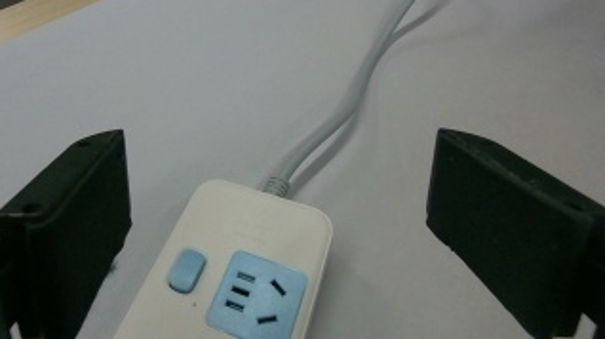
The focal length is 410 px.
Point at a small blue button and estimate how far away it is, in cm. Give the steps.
Pixel: (189, 263)
Edge pixels: (176, 290), (196, 251)
Size in pixels = √((196 − 176)² + (290 − 251)²) = 44 px
Real size ≈ 1.8 cm
Distance = focal length × real size ÷ size in pixels = 410 × 1.8 ÷ 44 = 16.8 cm
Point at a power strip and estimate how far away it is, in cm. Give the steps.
Pixel: (225, 296)
Edge pixels: (155, 262), (312, 307)
Size in pixels = √((312 − 155)² + (307 − 262)²) = 163 px
Real size ≈ 7.0 cm
Distance = focal length × real size ÷ size in pixels = 410 × 7.0 ÷ 163 = 17.6 cm
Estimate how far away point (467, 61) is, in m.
0.313
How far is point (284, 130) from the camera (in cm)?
27.3
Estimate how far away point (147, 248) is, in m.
0.219
